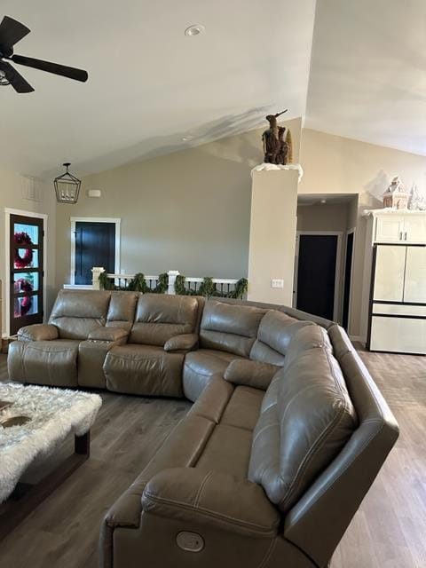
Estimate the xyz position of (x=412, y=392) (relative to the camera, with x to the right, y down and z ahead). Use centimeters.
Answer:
(226, 123, 428)

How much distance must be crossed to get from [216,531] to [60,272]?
22.3ft

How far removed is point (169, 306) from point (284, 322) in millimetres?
1536

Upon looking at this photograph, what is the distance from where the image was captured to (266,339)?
3461mm

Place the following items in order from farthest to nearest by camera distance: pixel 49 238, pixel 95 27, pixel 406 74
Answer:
pixel 49 238
pixel 406 74
pixel 95 27

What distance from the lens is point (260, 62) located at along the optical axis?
4512 mm

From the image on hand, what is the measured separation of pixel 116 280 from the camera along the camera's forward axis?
6770 millimetres

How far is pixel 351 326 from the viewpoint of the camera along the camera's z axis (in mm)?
6887

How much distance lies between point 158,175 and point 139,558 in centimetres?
657

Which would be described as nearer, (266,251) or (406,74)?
(406,74)

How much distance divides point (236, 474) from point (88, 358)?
2.56 meters

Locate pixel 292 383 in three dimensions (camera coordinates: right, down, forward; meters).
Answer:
(0.37, 0.46, 1.73)

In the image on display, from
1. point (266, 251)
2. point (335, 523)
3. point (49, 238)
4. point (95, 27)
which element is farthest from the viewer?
point (49, 238)

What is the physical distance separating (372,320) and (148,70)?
4.83 metres

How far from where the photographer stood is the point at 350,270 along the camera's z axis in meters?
7.14

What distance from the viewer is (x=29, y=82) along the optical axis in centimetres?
396

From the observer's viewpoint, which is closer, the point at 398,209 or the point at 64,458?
the point at 64,458

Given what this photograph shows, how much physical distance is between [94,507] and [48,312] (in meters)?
5.60

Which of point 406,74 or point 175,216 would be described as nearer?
point 406,74

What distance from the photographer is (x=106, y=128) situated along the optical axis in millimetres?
5402

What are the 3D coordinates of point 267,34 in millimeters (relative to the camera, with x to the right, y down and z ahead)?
(578, -2646, 3988)

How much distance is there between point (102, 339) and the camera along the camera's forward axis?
4.01 meters

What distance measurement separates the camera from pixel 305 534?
4.23ft
